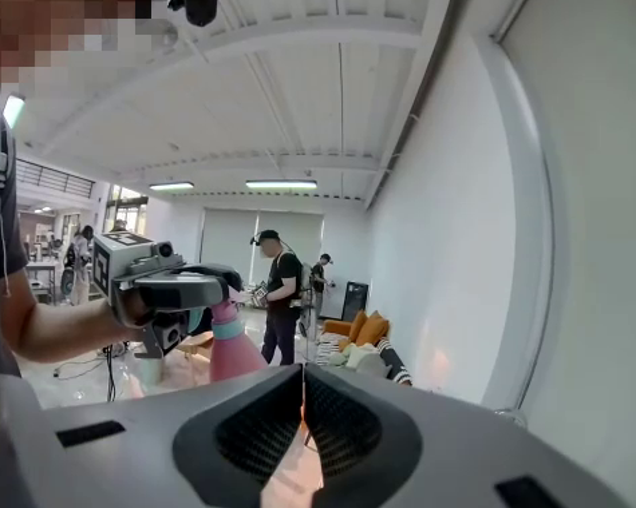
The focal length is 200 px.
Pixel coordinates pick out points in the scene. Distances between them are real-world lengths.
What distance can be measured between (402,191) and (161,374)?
9.964 feet

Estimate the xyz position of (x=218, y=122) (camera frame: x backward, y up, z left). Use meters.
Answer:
(-2.063, 1.616, 1.179)

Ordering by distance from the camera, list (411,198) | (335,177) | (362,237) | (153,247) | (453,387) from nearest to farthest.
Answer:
(153,247)
(453,387)
(411,198)
(335,177)
(362,237)

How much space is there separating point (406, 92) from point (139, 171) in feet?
15.468

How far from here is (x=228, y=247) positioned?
4389 mm

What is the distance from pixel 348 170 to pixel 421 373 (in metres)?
2.573

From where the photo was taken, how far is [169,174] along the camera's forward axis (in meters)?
3.128

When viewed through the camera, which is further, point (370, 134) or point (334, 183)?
point (334, 183)

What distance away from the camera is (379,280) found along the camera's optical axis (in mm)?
2820

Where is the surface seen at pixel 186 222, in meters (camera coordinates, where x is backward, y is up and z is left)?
(-4.370, 0.793, 3.186)

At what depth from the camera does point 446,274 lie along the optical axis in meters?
0.996

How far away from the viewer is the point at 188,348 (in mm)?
1491

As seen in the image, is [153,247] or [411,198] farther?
[411,198]

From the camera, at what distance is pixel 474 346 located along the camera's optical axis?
643 millimetres

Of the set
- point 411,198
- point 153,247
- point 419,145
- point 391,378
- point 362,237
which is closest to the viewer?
point 153,247

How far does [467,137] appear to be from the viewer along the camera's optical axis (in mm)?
807

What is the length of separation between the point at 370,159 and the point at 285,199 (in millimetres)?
2203

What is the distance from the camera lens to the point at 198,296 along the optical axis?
0.158 metres

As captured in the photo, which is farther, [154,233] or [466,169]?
[154,233]

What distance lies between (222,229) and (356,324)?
3.730m

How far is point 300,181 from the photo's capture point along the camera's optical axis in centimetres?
295.7

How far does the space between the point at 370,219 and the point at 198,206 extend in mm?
3992

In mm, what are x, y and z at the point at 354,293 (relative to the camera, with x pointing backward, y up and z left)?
(-3541, -701, -646)
